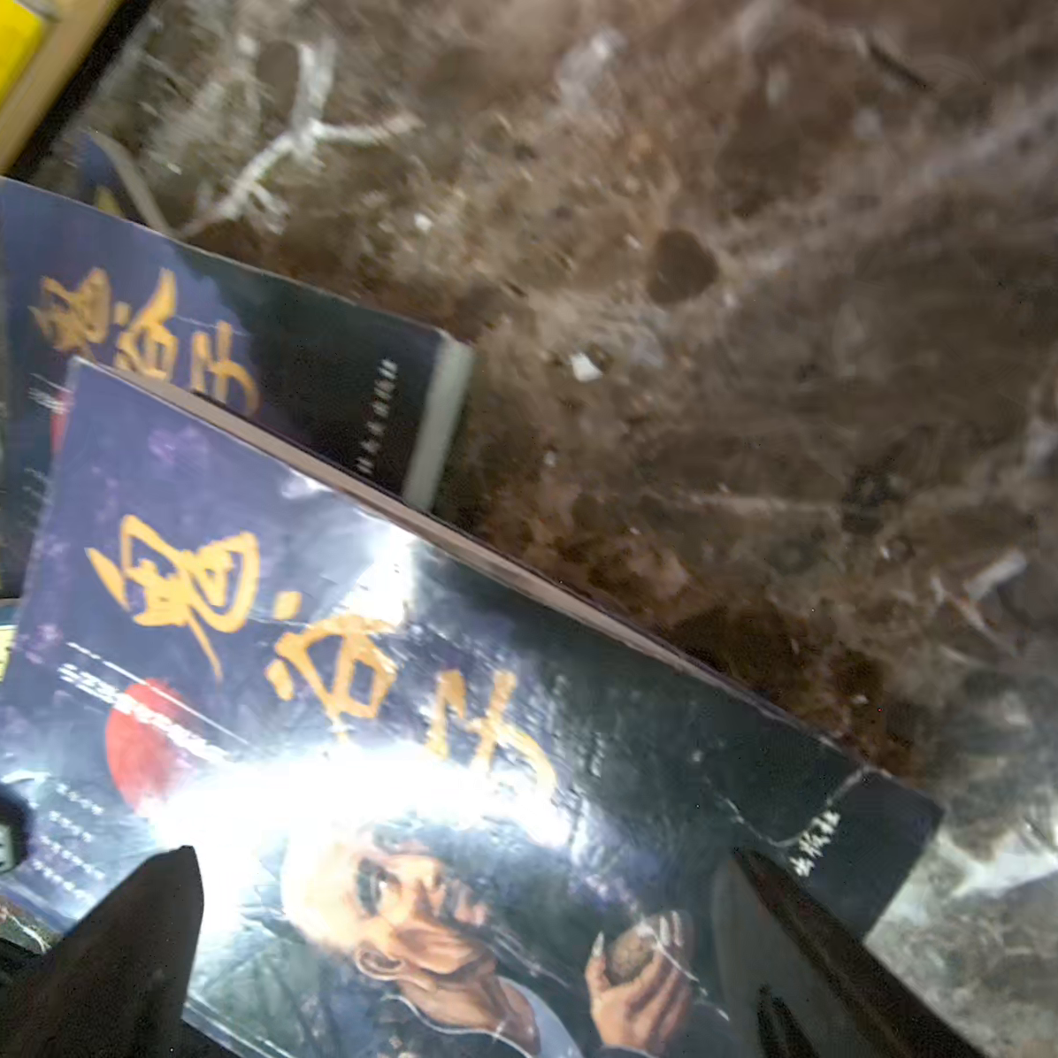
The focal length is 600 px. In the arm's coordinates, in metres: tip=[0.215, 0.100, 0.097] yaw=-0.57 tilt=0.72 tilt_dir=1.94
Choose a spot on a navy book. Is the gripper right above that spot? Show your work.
Navy book: pixel (462, 786)
Going straight down, the gripper lands at: (559, 782)
Offset right in the image ≈ -0.021 m
Offset up in the image ≈ -0.004 m
Image right, in the arm's axes = (cos(yaw), sin(yaw)) = (cos(-0.57), sin(-0.57)) = (0.842, -0.540)
Image up, in the arm's axes = (-sin(yaw), cos(yaw)) = (0.540, 0.842)
Move = offset right × image right + offset up × image up = -0.021 × (0.842, -0.540) + (-0.004) × (0.540, 0.842) = (-0.020, 0.008) m
New position = tip + move = (0.215, 0.100) + (-0.020, 0.008) = (0.195, 0.108) m
Length of the move = √((-0.020)² + 0.008²) = 0.022 m
Lined up (within 0.02 m)? 0.022 ≥ 0.02, so no
